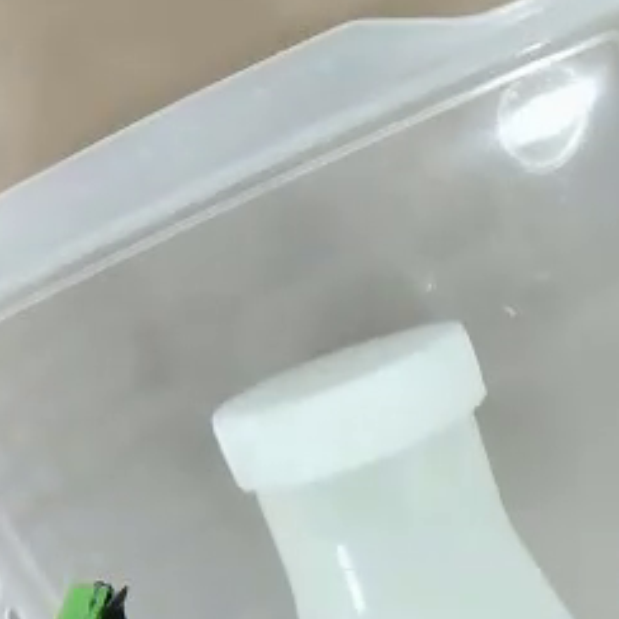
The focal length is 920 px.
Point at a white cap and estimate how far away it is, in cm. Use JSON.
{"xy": [346, 412], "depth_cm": 15.4}
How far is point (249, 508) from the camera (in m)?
0.216
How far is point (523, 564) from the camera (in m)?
0.173
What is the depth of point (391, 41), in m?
0.115
